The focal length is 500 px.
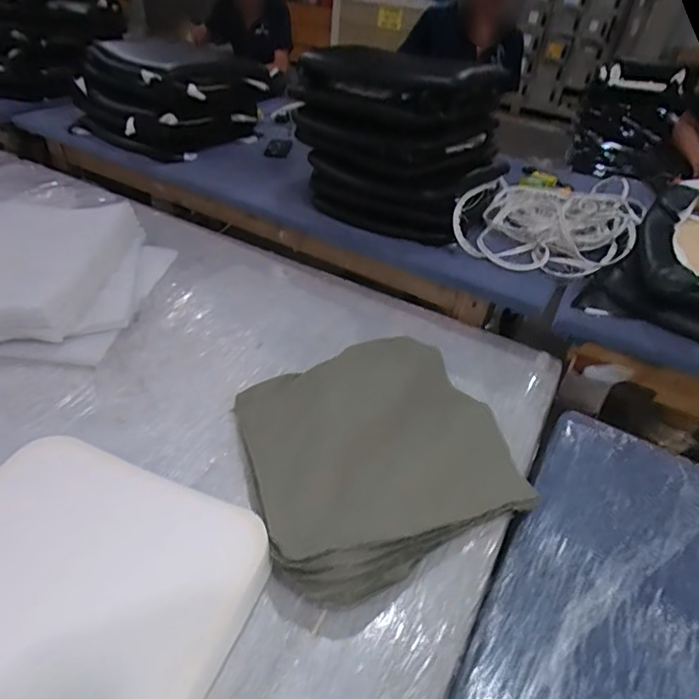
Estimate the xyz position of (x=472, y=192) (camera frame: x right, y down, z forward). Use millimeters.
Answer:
(317, -406, 1307)

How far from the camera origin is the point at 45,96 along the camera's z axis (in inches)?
71.00

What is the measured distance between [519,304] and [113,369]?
930 millimetres

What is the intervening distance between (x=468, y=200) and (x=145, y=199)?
43.85 inches

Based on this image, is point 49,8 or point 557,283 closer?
point 557,283

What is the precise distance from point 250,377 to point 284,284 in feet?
1.195

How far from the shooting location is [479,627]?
709 mm

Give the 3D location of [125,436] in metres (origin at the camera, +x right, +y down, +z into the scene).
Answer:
(-0.414, 0.160, 0.902)

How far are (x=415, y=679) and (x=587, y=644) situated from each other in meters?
0.243

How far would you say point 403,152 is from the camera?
1186 mm

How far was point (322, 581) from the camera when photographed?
0.659 meters

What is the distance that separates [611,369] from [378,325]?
523 mm

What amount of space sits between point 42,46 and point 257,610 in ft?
6.279

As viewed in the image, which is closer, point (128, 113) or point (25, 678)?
point (25, 678)

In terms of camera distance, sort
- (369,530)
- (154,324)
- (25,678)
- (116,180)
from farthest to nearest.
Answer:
1. (116,180)
2. (154,324)
3. (369,530)
4. (25,678)

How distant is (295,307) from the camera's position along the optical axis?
4.034ft

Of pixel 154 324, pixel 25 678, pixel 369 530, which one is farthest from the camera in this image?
pixel 154 324

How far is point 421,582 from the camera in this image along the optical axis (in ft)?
2.417

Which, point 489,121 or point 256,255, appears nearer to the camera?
point 489,121

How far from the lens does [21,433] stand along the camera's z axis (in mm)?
879

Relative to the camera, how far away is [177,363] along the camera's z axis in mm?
1069

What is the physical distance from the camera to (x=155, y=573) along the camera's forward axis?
0.668 metres

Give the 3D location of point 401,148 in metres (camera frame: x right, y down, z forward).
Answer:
(0.120, -0.472, 1.181)
